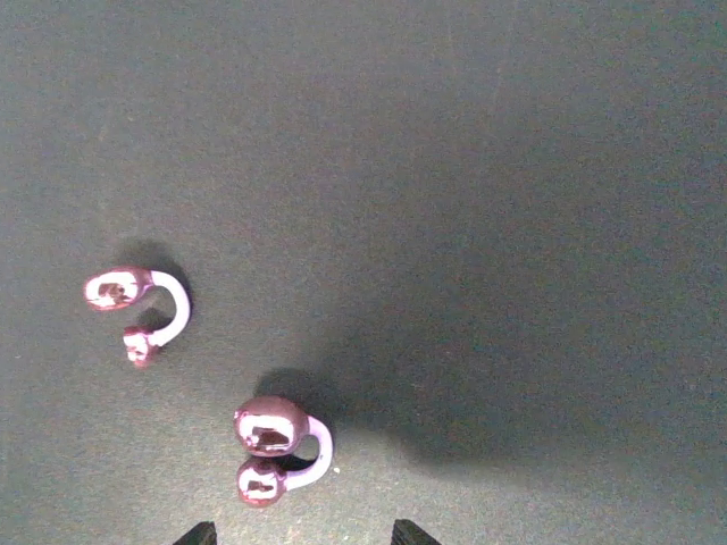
**What's the actual width across the glossy purple earbud near [274, 425]? Roughly is fine.**
The true width of the glossy purple earbud near [274, 425] is 1 inch.

**Give me the range from the camera to the glossy purple earbud near [274, 425]. Roughly is fine.**
The glossy purple earbud near [274, 425] appears at a camera distance of 5 inches.

